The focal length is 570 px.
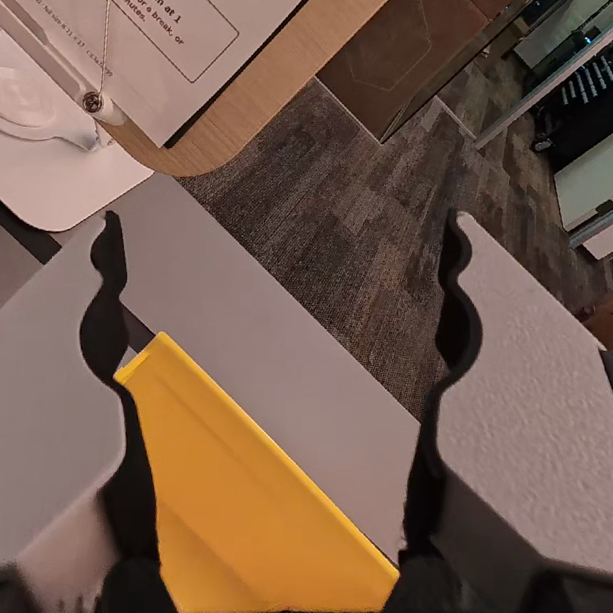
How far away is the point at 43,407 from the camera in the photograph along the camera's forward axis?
0.263ft

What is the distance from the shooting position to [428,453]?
0.08 m

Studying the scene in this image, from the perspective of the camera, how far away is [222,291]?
1.700 feet

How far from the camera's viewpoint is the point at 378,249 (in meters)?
2.22

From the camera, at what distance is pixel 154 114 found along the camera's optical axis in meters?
0.33

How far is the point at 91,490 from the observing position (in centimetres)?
7.0

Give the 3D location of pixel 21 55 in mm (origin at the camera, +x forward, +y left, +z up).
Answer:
(481, 254, 224)

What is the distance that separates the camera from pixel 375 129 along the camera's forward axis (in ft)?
8.94

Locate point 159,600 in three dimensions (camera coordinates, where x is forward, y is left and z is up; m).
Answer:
(0.060, 0.015, -0.029)

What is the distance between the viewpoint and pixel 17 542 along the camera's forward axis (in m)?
0.07

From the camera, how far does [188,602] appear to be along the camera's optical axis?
36.6cm
